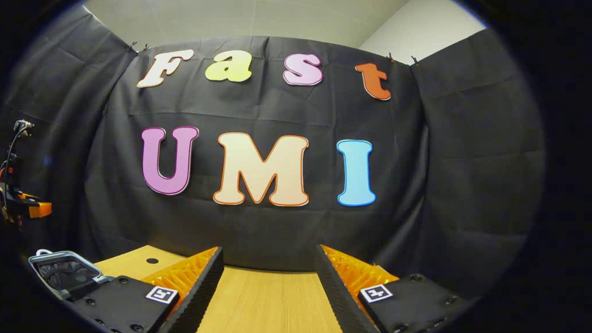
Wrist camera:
Report the depth value at the spot at pixel 256,144. Round it. The depth is 71 centimetres.
So how far away from us is the spot at pixel 231,260 in this picture? Round it. Roughly 64 centimetres.
How far off is the spot at pixel 162,77 from whoever took this picture? Round it. About 66 centimetres.
Find the distance between the spot at pixel 132,225 and the camera. Round it. I'd estimate 57 centimetres.
How far away does the spot at pixel 132,239 sit from the point where this was shot? Round it. It's roughly 56 centimetres from the lens.
What's the camera depth reading for the spot at pixel 219,81? Round it. 72 centimetres or so.
Estimate depth: the spot at pixel 355,38. Round it. 174 centimetres or so.
